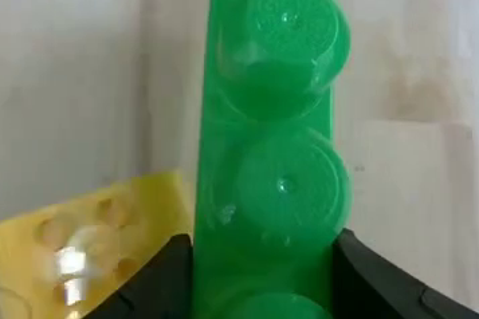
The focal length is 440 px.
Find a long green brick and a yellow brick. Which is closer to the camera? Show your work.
Long green brick: at (274, 188), depth: about 8.2 cm
Yellow brick: at (71, 262), depth: about 11.6 cm
Compare the depths: 8.2 < 11.6
Answer: long green brick
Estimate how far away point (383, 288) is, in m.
0.074
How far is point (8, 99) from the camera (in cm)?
13.9
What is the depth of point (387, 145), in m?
0.154
